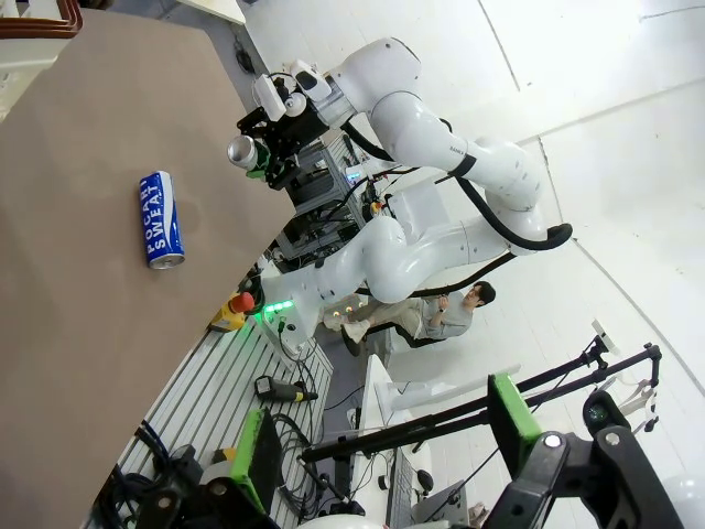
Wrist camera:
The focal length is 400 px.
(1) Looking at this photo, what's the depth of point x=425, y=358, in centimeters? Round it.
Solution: 370
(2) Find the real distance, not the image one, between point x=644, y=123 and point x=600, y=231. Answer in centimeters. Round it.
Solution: 136
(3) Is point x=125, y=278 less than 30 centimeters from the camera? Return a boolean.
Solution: false
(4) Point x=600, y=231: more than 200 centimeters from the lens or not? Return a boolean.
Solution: true
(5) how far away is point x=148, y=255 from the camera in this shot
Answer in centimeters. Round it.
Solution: 49
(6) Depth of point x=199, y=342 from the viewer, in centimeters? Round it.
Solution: 75
